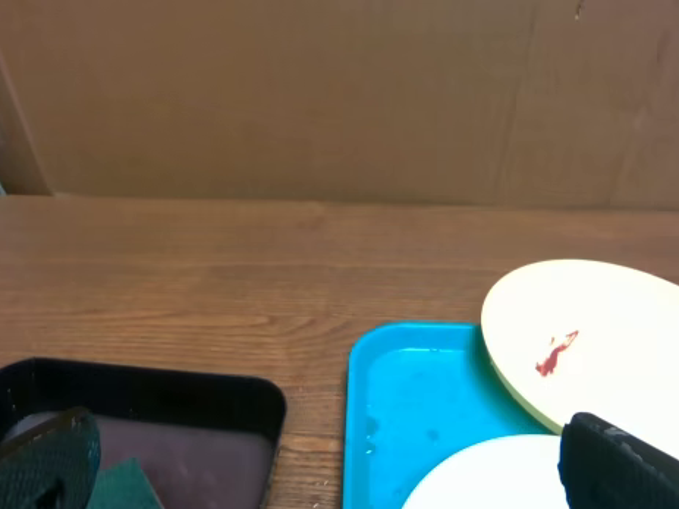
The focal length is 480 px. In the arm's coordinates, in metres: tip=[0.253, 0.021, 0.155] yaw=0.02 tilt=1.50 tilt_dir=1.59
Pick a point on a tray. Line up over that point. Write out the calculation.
Tray: pixel (431, 404)
Going straight down, the gripper lands: below the picture
Error right in the picture ≈ 0.070 m
Error up in the picture ≈ 0.164 m
Picture right, in the arm's axes = (cos(yaw), sin(yaw)) = (cos(0.02), sin(0.02)) = (1.000, 0.020)
Picture up, in the arm's axes = (-sin(yaw), cos(yaw)) = (-0.020, 1.000)
Move = error right * picture right + error up * picture up = 0.070 * (1.000, 0.020) + 0.164 * (-0.020, 1.000) = (0.067, 0.165) m
Target = tip + move = (0.253, 0.021) + (0.067, 0.165) = (0.320, 0.186) m
Length of the move = sqrt(0.067^2 + 0.165^2) = 0.178 m
Lined up before moving (within 0.02 m)? 0.178 >= 0.02, so no
